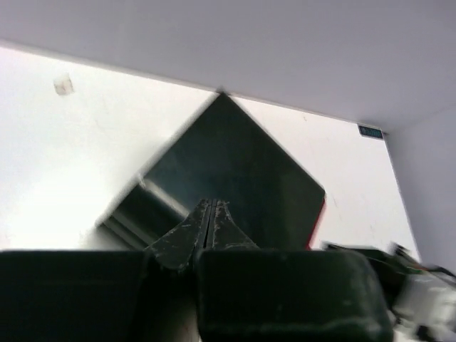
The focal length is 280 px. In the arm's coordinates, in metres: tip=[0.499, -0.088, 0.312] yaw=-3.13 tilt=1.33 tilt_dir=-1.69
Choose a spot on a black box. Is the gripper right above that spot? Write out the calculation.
Black box: at (235, 164)
Spot straight below the gripper: (118, 260)
Offset right in the picture ≈ 0.077 m
Offset up in the picture ≈ 0.085 m
Picture right, in the arm's axes = (cos(yaw), sin(yaw)) = (cos(-3.13), sin(-3.13)) = (-1.000, -0.012)
Picture up, in the arm's axes = (-sin(yaw), cos(yaw)) = (0.012, -1.000)
Move = offset right * picture right + offset up * picture up = 0.077 * (-1.000, -0.012) + 0.085 * (0.012, -1.000) = (-0.076, -0.086) m
New position = tip + move = (0.499, -0.088) + (-0.076, -0.086) = (0.423, -0.174) m
Length of the move = sqrt((-0.076)^2 + (-0.086)^2) = 0.115 m
Lined up (within 0.02 m)? 0.115 >= 0.02, so no
